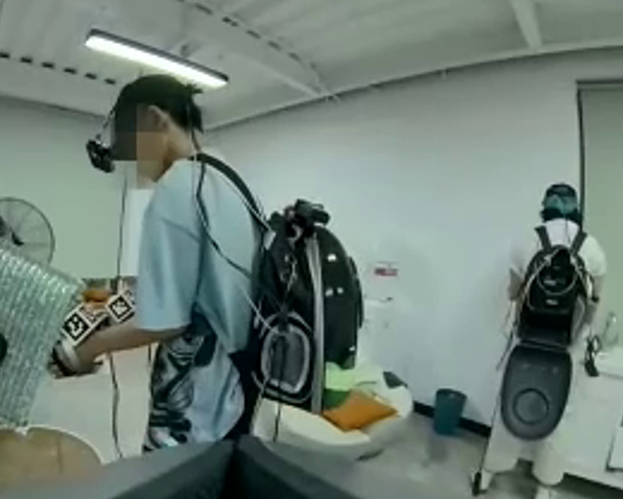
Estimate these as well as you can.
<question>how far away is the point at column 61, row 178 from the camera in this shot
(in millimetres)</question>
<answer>Estimated at 3532 mm.</answer>
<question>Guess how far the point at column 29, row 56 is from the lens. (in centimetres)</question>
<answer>Somewhere near 278.4 cm.</answer>
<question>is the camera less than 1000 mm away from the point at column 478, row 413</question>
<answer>No.</answer>
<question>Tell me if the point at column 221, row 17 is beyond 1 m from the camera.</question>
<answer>Yes.</answer>
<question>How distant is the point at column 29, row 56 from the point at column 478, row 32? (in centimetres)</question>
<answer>Straight line: 415.9 cm.</answer>
